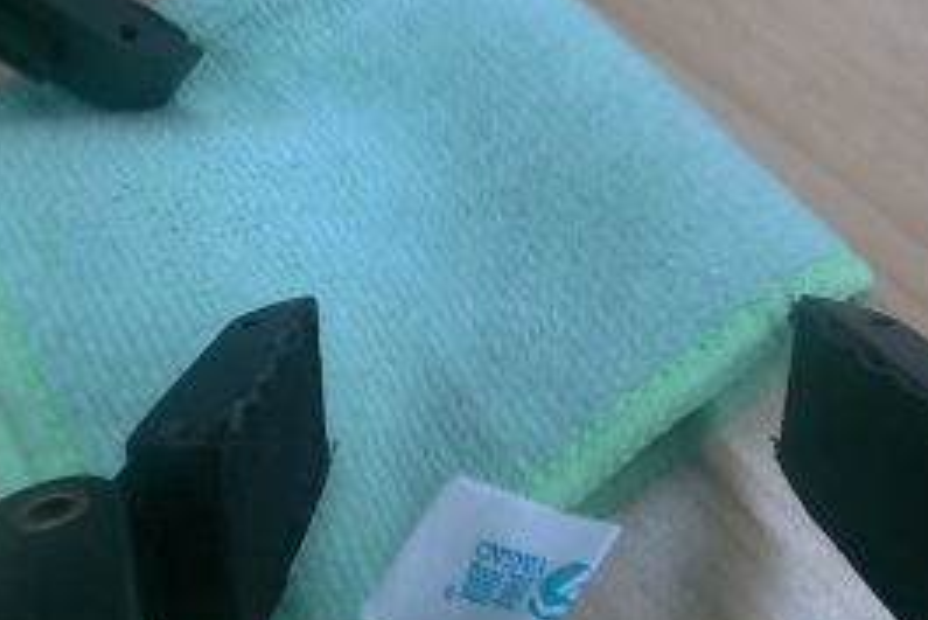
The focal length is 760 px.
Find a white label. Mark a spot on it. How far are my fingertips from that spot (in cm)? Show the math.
Where the fingertips would meet: at (549, 348), depth ≈ 11.2 cm
White label: at (488, 576), depth ≈ 10.8 cm
Ahead = object depth - fingertip depth = 10.8 - 11.2 = -0.4 cm
Right of the fingertips ≈ -0.9 cm
Down from the fingertips ≈ 3.2 cm
Straight-line distance = √(ahead² + right² + down²) = √((-0.4)² + (-0.9)² + 3.2²) = 3.3 cm
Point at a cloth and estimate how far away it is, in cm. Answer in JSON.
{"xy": [414, 218], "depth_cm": 11.6}
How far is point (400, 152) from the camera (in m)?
0.13
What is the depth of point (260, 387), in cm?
7.5
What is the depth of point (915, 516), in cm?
7.2
